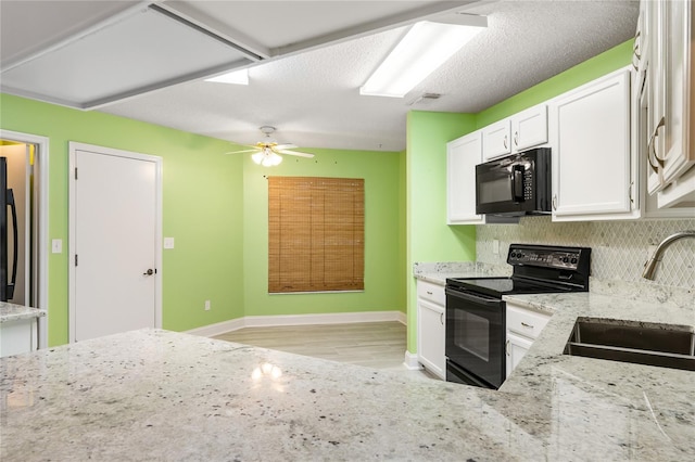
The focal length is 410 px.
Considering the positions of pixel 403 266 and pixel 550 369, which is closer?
pixel 550 369

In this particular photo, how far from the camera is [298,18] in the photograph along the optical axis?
1.08 metres

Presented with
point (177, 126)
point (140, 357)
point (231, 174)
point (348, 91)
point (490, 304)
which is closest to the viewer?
point (140, 357)

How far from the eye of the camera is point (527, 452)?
0.60m

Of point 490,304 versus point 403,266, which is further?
point 403,266

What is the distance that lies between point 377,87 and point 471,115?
4.31 feet

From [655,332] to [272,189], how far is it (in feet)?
15.7

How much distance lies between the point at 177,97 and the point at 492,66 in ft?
8.34

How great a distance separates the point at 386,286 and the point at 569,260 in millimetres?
3545

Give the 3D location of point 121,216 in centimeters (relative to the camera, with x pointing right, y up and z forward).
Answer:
(-226, 15, 410)

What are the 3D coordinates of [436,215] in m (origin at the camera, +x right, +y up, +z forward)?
(0.85, 0.15, 3.93)

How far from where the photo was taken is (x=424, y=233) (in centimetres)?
391

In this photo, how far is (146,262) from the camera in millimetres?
4336

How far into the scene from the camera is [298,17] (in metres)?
1.08

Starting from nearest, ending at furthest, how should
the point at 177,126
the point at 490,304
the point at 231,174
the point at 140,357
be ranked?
the point at 140,357, the point at 490,304, the point at 177,126, the point at 231,174

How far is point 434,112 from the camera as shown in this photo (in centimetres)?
394

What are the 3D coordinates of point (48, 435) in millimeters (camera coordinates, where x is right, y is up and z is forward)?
(-469, -321, 644)

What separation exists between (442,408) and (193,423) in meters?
0.44

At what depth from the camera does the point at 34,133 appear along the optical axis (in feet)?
11.1

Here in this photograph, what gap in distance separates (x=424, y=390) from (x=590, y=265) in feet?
7.66

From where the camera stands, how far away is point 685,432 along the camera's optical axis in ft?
2.41

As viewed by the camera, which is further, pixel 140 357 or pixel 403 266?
pixel 403 266

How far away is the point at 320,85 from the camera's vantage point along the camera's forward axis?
3211mm
